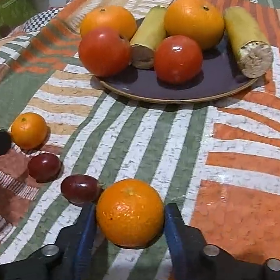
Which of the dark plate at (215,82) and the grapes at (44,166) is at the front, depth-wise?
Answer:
the grapes
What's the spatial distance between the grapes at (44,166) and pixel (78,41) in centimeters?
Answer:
approximately 23.5 cm
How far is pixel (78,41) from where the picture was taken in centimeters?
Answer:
approximately 30.4 cm
